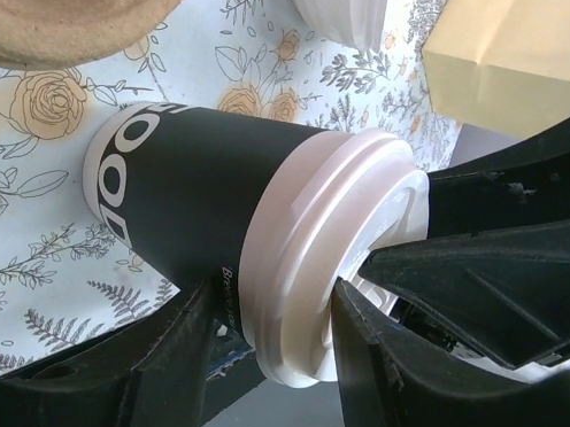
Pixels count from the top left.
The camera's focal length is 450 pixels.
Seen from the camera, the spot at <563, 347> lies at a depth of 17.6cm.
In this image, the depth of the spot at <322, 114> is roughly 32.1cm.
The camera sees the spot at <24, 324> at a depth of 18.5cm.
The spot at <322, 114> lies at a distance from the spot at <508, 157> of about 15.7cm.
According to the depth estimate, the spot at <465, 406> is 4.5cm from the camera.
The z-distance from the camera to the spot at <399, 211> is 15.4cm.
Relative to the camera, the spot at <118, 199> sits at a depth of 16.5cm.
